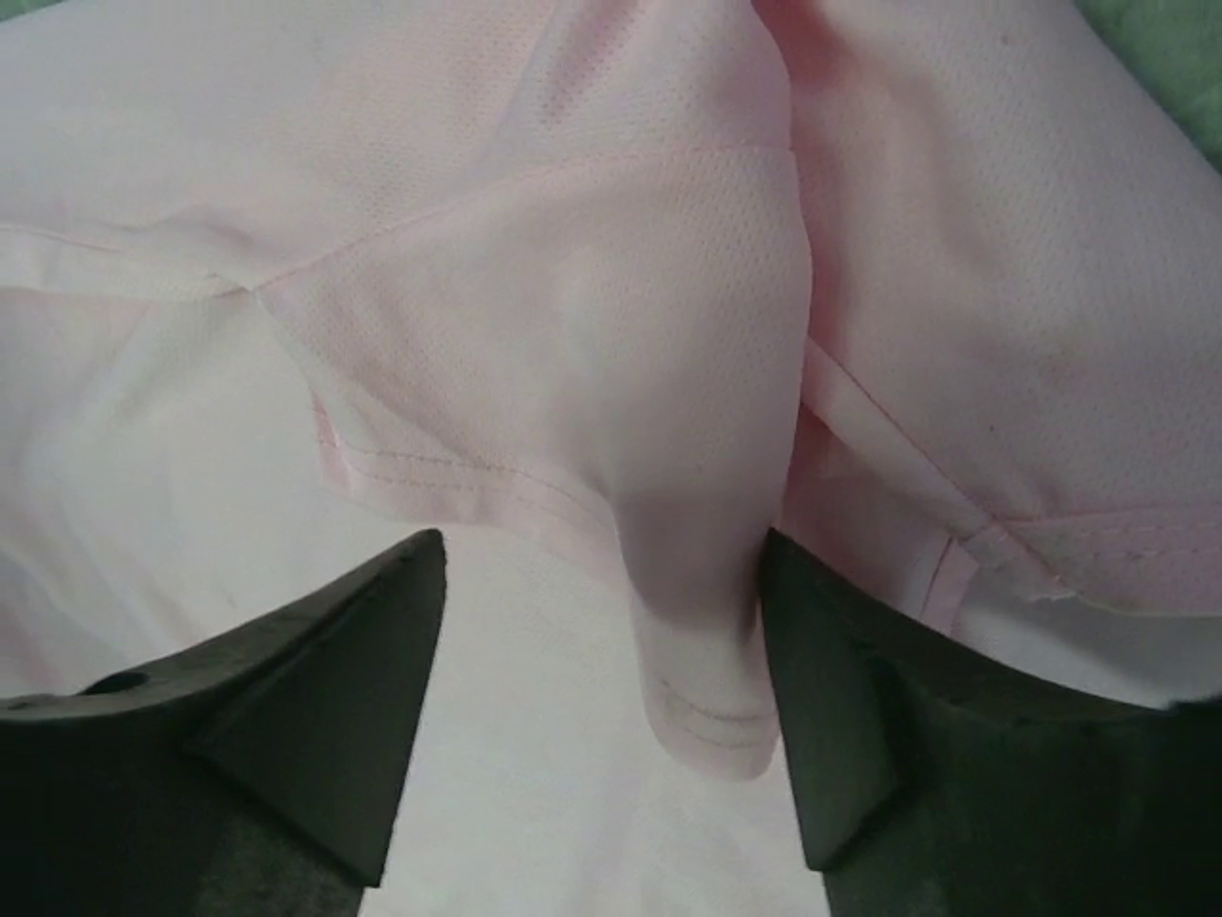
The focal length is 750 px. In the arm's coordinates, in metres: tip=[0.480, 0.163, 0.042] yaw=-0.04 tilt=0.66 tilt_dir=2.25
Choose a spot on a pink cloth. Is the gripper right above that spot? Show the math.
Pink cloth: at (527, 230)
Where the gripper would land: (613, 534)
Gap right in the image ≈ -0.012 m
Gap up in the image ≈ 0.061 m
Image right, in the arm's axes = (cos(yaw), sin(yaw)) = (cos(-0.04), sin(-0.04)) = (0.999, -0.040)
Image up, in the arm's axes = (-sin(yaw), cos(yaw)) = (0.040, 0.999)
Move = gap right × image right + gap up × image up = -0.012 × (0.999, -0.040) + 0.061 × (0.040, 0.999) = (-0.010, 0.061) m
Goal = tip + move = (0.480, 0.163) + (-0.010, 0.061) = (0.470, 0.224) m
Distance to move = √((-0.010)² + 0.061²) = 0.062 m
Lined up (within 0.02 m)? 0.062 ≥ 0.02, so no
